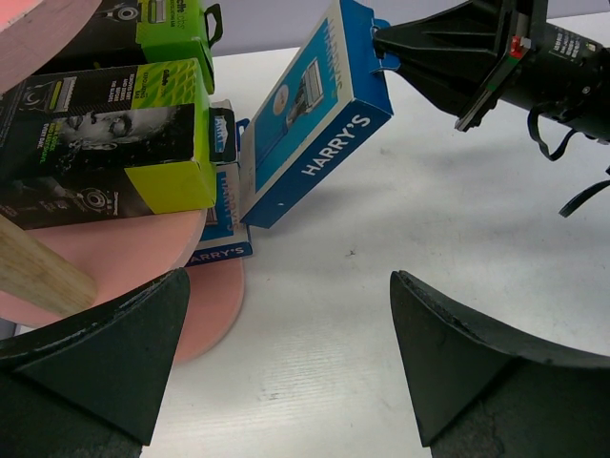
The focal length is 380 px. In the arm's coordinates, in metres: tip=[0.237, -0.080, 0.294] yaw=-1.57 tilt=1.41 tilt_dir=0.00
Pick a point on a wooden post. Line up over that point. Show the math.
Wooden post: at (36, 276)
Going straight down, the gripper lands at: (305, 384)
Error right in the image ≈ -0.136 m
Error up in the image ≈ 0.016 m
Image right, in the arm's axes = (cos(yaw), sin(yaw)) = (cos(-1.57), sin(-1.57)) = (0.001, -1.000)
Image up, in the arm's axes = (-sin(yaw), cos(yaw)) = (1.000, 0.001)
Move = error right × image right + error up × image up = -0.136 × (0.001, -1.000) + 0.016 × (1.000, 0.001) = (0.016, 0.136) m
Goal = tip + move = (0.237, -0.080) + (0.016, 0.136) = (0.253, 0.056) m
Distance to move = √(0.016² + 0.136²) = 0.137 m
Already lined up (within 0.02 m)? 0.137 ≥ 0.02, so no
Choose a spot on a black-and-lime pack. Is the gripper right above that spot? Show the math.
Black-and-lime pack: at (107, 143)
Going straight down, the gripper lands at: (305, 384)
Error right in the image ≈ -0.121 m
Error up in the image ≈ 0.105 m
Image right, in the arm's axes = (cos(yaw), sin(yaw)) = (cos(-1.57), sin(-1.57)) = (0.001, -1.000)
Image up, in the arm's axes = (-sin(yaw), cos(yaw)) = (1.000, 0.001)
Move = error right × image right + error up × image up = -0.121 × (0.001, -1.000) + 0.105 × (1.000, 0.001) = (0.105, 0.121) m
Goal = tip + move = (0.237, -0.080) + (0.105, 0.121) = (0.342, 0.041) m
Distance to move = √(0.105² + 0.121²) = 0.160 m
Lined up (within 0.02 m)? 0.160 ≥ 0.02, so no
